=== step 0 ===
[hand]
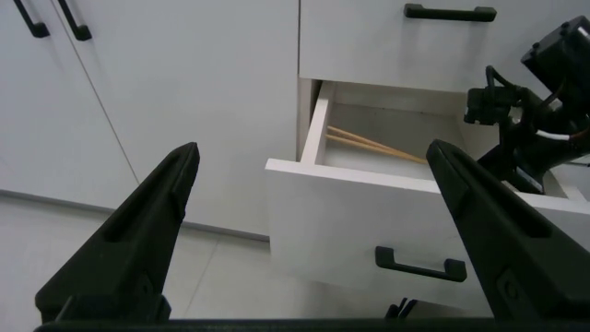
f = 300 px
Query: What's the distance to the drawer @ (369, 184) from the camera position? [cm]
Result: About 30.0 cm from the camera.
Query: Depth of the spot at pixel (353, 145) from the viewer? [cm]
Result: I'd estimate 59.8 cm.
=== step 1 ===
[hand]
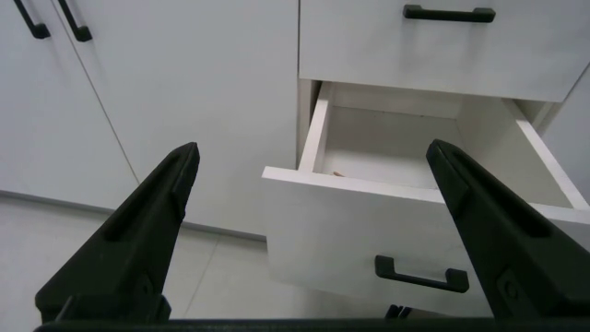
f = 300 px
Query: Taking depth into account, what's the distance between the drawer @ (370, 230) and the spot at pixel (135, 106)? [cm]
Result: Roughly 47.7 cm.
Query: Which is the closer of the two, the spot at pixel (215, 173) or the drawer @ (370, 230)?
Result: The drawer @ (370, 230) is the nearer one.
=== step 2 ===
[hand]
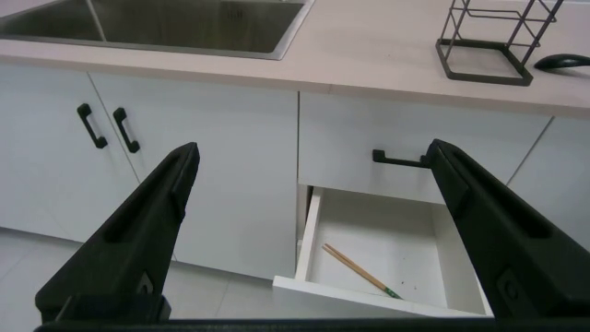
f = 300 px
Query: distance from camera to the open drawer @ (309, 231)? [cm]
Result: Its depth is about 57.8 cm.
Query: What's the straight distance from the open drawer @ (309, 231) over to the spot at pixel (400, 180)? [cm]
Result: 19.6 cm or so.
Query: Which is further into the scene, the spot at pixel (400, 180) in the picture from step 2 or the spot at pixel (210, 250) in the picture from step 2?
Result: The spot at pixel (210, 250) in the picture from step 2 is more distant.
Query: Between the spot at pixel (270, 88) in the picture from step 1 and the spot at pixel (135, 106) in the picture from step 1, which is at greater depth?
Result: The spot at pixel (135, 106) in the picture from step 1 is more distant.
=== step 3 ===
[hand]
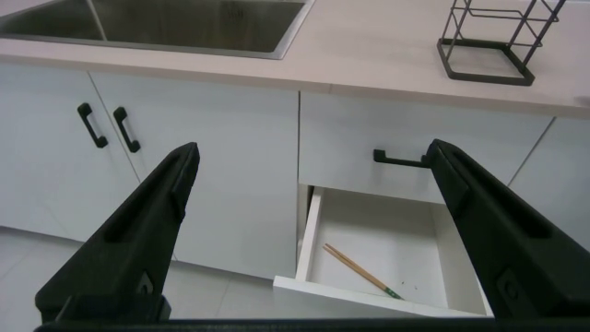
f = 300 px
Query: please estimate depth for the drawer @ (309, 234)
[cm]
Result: Its depth is about 57.2 cm.
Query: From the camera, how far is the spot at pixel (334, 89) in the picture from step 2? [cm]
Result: Its depth is about 44.8 cm.
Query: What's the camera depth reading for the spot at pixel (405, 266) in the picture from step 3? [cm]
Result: I'd say 67.2 cm.
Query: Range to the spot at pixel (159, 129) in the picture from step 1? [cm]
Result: 58.0 cm or so.
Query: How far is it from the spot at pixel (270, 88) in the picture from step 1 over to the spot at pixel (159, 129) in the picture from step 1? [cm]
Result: Best guess: 25.0 cm.
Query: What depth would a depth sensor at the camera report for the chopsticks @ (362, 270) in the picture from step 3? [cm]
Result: About 66.1 cm from the camera.
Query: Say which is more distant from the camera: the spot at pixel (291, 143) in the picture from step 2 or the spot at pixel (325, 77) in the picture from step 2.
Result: the spot at pixel (291, 143) in the picture from step 2
